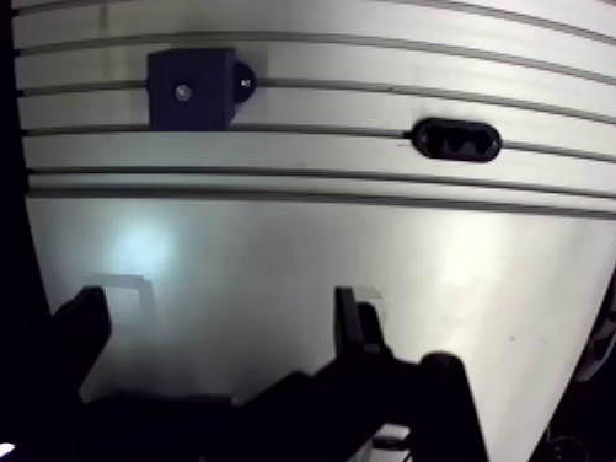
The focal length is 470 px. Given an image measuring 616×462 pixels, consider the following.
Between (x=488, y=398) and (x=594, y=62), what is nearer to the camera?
(x=594, y=62)

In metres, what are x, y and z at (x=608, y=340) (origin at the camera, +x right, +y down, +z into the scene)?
(0.463, 0.166, 0.605)

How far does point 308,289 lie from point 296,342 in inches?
3.20

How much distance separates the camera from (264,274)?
567 millimetres

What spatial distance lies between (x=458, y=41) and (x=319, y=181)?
22.2cm

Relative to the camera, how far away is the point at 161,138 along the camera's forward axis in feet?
1.65

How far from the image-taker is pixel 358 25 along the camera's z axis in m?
0.45

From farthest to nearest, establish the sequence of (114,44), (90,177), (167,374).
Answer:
1. (167,374)
2. (90,177)
3. (114,44)

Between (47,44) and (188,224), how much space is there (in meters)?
0.28

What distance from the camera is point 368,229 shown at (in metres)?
0.54

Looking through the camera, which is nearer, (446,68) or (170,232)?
(446,68)

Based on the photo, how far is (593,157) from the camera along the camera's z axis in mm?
519

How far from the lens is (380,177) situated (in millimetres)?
532

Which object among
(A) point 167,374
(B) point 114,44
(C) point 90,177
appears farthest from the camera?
(A) point 167,374

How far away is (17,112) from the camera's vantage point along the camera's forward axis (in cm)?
48.3

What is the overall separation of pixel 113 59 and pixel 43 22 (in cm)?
10.4

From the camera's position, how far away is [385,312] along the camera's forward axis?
23.12 inches

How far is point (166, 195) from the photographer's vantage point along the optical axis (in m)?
0.52

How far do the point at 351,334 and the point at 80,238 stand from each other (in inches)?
19.77

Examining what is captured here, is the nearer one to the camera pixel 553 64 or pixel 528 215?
pixel 553 64

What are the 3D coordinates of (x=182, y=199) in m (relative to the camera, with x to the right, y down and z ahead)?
(-0.142, -0.036, 0.524)

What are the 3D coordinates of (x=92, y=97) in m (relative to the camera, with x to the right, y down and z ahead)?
(-0.243, -0.152, 0.479)

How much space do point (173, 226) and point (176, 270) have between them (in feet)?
0.20
